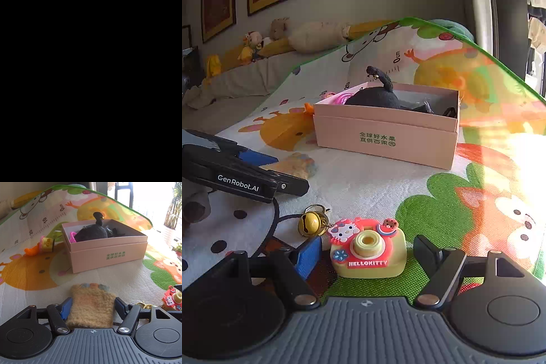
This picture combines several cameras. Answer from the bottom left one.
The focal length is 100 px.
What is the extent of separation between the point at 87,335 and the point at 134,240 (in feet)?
0.73

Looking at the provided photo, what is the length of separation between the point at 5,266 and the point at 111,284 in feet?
1.02

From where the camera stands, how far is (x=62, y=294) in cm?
17.9

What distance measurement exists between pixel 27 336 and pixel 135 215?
55.4 centimetres

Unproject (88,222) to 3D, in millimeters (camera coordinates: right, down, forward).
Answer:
(-8, -178, 342)

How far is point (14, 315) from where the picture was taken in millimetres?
135

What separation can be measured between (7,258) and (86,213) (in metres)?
0.37

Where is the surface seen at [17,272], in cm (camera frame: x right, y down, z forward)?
(-19.3, -0.2, 22.5)

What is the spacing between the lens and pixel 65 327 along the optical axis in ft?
0.21

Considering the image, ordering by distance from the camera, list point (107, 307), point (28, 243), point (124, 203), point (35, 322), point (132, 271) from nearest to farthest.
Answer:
1. point (35, 322)
2. point (107, 307)
3. point (132, 271)
4. point (28, 243)
5. point (124, 203)

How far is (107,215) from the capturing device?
0.42 metres

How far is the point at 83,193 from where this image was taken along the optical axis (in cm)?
41.4

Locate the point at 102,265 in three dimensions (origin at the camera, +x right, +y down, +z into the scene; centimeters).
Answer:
(2.6, -1.6, 23.1)

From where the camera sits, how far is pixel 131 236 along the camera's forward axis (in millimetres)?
212

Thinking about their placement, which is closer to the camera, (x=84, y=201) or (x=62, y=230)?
(x=62, y=230)

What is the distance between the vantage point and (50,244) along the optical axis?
283 mm

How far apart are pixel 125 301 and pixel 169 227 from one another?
1852mm

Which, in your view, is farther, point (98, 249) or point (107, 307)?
point (98, 249)

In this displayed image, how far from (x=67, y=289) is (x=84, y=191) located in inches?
19.60

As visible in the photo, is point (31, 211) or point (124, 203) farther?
point (124, 203)

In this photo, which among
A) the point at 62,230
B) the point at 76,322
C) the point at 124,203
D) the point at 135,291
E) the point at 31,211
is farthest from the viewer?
the point at 124,203

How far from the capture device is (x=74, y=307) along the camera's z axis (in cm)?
13.7

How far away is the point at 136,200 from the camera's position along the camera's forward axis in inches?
82.00
